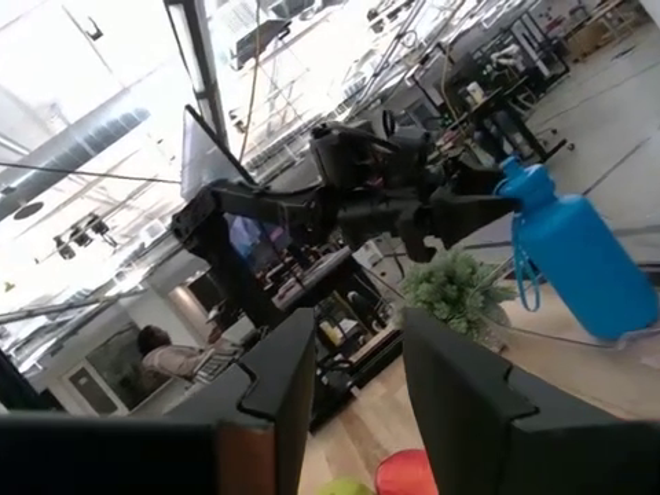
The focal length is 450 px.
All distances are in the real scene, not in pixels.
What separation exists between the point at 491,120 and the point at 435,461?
522.7cm

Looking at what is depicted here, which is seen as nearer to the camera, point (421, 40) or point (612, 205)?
point (612, 205)

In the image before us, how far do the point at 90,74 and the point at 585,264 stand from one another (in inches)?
131.25

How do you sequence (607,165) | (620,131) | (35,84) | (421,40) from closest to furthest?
(35,84)
(607,165)
(620,131)
(421,40)

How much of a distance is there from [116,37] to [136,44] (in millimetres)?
201

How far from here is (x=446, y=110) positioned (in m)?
4.83

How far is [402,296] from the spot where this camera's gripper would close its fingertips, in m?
0.48

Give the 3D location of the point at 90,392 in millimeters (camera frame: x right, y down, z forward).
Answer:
(-2392, 1445, 4342)

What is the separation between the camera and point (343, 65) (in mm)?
4541

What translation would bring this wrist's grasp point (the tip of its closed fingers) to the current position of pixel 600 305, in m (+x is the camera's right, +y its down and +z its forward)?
(0.249, 0.036, 0.321)

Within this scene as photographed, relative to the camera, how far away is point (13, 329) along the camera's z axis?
3.98 meters

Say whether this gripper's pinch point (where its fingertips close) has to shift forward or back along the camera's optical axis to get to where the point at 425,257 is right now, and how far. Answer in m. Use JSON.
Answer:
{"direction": "forward", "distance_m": 0.331}

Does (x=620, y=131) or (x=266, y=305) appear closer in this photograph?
(x=266, y=305)

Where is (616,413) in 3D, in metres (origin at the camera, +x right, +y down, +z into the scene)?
(0.234, 0.135, 0.370)

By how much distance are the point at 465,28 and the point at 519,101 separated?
1.00 metres

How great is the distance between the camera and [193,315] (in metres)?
4.56

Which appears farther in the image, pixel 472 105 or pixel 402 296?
pixel 472 105

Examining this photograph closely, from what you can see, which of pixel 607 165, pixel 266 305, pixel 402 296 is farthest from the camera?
pixel 607 165

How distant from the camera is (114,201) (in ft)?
13.89

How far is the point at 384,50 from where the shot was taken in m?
4.66

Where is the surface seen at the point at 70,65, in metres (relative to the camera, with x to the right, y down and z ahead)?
(-1.634, -1.148, 2.747)

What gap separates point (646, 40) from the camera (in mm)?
5189

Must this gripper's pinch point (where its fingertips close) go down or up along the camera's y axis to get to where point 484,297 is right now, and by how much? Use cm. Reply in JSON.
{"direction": "down", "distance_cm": 4.0}

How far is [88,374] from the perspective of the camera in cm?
437.3

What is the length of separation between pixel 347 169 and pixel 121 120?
10.434 feet

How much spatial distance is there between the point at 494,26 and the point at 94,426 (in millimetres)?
5690

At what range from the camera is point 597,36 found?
5.07 m
